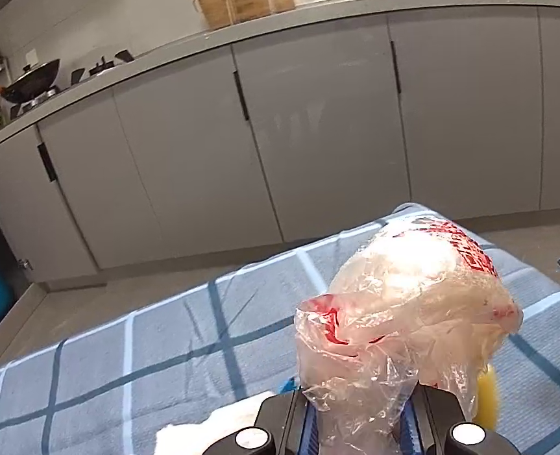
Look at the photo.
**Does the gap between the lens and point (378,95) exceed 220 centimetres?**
No.

